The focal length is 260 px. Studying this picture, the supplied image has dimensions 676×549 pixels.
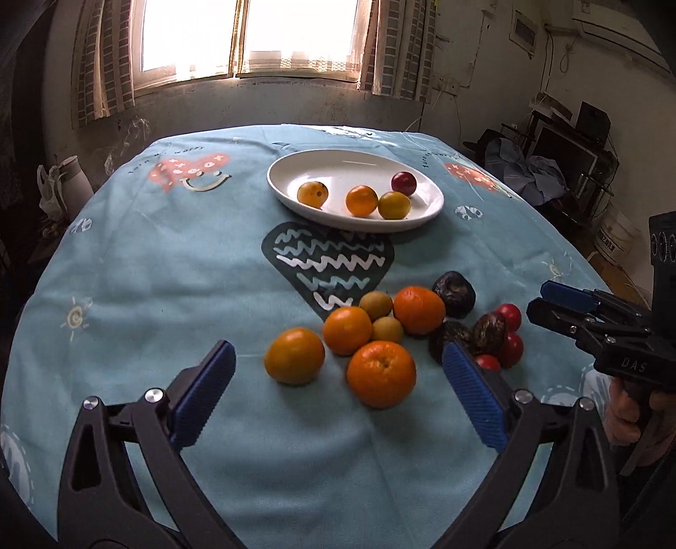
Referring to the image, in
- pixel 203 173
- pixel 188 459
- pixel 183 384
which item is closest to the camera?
pixel 183 384

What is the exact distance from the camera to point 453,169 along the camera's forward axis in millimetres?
513

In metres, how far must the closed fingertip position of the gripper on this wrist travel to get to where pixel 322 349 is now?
0.043

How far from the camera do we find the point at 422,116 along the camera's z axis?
1116mm

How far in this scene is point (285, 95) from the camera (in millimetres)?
936

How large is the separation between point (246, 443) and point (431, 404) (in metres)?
0.132

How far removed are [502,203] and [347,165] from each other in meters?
0.313

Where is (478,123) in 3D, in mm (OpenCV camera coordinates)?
(825, -847, 1189)

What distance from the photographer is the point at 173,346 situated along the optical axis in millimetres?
168

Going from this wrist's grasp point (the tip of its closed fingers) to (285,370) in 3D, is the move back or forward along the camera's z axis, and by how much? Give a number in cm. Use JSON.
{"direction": "forward", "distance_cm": 2.2}

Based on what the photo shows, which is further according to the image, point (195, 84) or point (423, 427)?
point (195, 84)

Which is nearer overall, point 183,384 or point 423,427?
point 183,384

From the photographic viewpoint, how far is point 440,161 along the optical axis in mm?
527

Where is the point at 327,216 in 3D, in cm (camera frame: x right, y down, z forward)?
(-1.1, -5.4, 26.7)

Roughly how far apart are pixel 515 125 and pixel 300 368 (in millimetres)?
1808

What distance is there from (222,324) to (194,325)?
2.5 centimetres

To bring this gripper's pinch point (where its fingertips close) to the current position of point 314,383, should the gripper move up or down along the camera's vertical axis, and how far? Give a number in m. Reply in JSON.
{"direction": "down", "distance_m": 0.047}

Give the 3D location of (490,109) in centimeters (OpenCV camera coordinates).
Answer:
(90.6, -94.1, 112.8)

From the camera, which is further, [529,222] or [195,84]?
[195,84]

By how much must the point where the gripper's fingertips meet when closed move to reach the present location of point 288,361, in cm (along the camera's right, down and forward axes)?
(-3.0, 2.4, 2.2)

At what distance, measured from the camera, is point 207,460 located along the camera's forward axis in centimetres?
11.5

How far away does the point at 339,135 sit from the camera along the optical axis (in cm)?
58.4

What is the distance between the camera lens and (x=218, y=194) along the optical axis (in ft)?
1.071

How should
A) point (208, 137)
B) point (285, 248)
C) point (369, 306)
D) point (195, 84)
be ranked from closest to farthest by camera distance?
1. point (369, 306)
2. point (285, 248)
3. point (208, 137)
4. point (195, 84)

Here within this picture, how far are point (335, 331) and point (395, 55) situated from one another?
106.2cm

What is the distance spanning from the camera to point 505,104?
3.600ft

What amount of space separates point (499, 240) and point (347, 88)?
3.371ft
